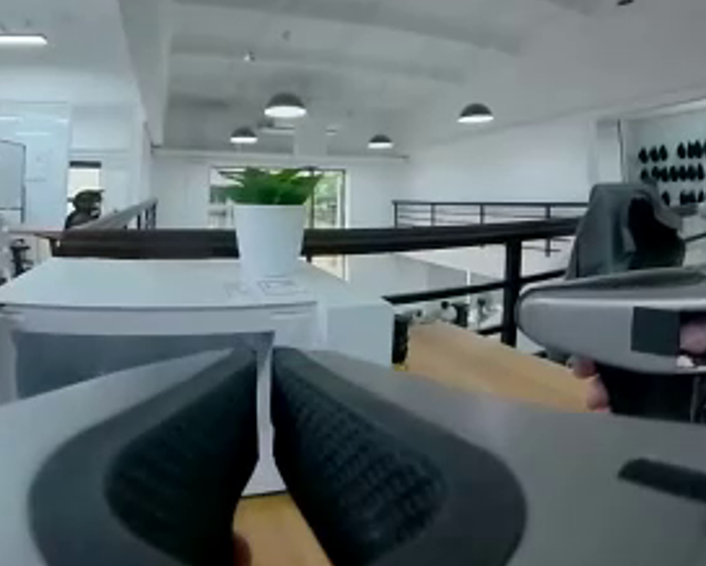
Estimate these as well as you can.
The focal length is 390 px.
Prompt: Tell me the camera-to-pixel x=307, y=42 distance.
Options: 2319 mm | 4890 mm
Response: 4890 mm

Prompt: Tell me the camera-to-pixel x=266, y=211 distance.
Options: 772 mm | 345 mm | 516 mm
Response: 516 mm

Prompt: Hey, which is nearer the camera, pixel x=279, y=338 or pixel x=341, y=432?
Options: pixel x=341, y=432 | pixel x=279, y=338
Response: pixel x=341, y=432

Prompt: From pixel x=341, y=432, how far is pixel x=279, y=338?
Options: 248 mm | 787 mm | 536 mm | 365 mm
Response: 365 mm

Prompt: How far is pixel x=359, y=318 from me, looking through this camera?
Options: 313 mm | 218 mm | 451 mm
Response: 451 mm

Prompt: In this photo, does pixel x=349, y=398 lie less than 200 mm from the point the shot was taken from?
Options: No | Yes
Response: Yes

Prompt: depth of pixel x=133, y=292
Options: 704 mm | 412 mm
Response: 412 mm

